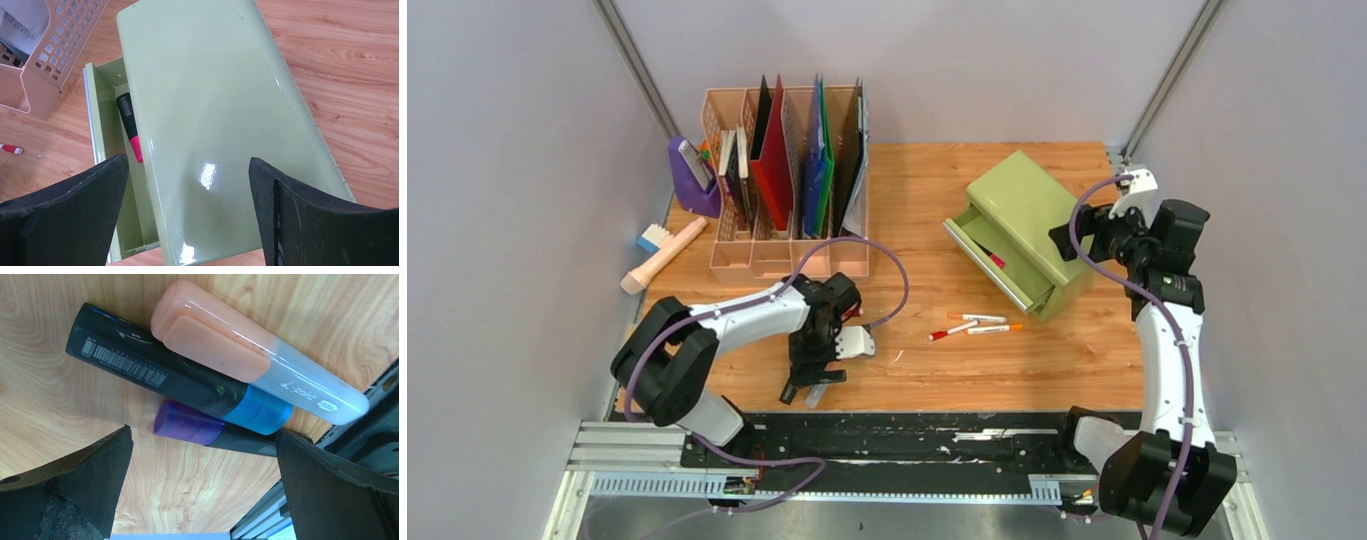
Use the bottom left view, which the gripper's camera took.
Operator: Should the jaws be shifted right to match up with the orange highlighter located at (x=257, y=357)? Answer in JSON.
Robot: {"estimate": true}
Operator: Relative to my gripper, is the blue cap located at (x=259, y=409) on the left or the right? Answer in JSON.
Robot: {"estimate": "right"}
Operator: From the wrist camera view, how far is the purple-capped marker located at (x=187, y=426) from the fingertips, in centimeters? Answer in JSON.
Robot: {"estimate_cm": 2.0}
